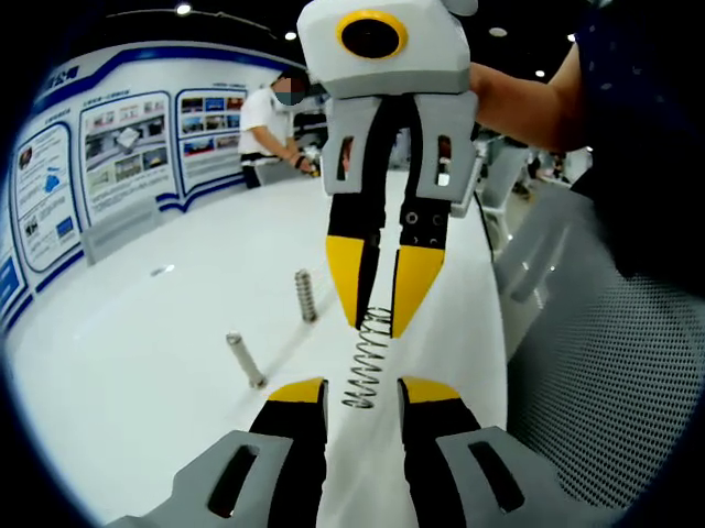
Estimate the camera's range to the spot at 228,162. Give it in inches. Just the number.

80.2

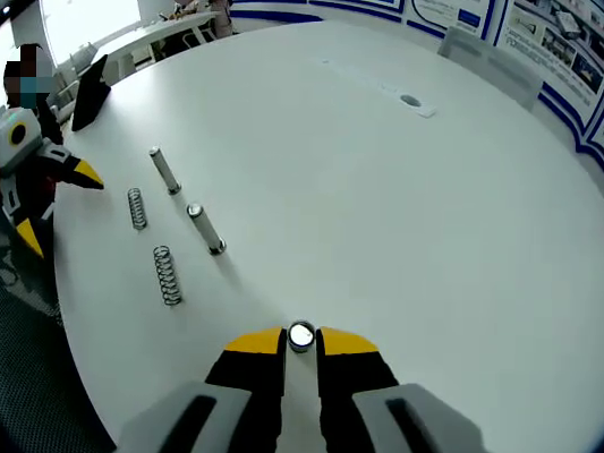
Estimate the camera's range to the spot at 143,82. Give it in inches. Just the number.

17.0

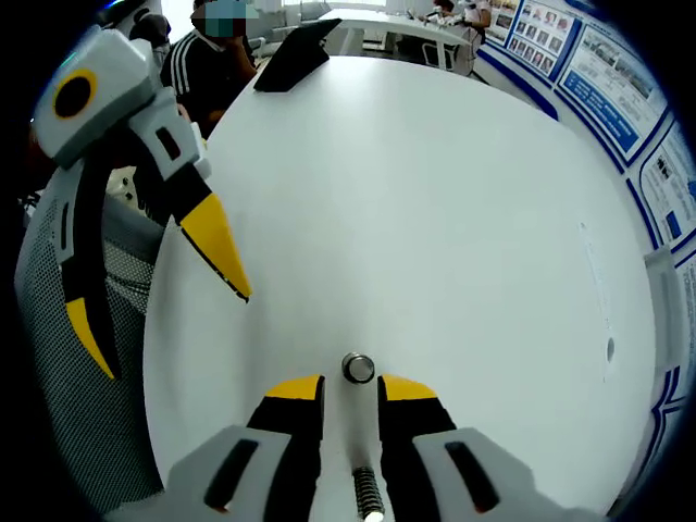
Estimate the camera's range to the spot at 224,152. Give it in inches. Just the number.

9.1

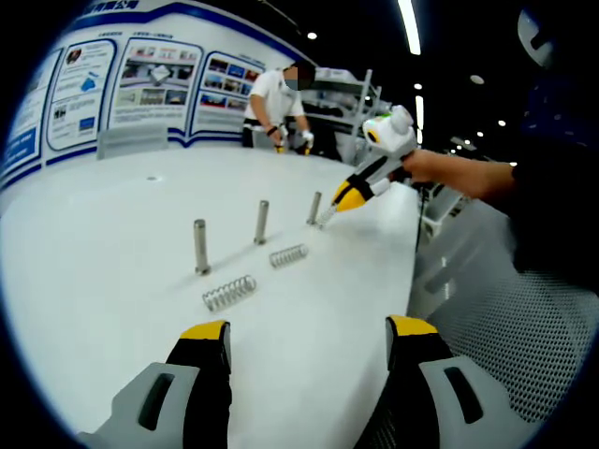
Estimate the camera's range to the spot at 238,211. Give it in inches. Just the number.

13.2

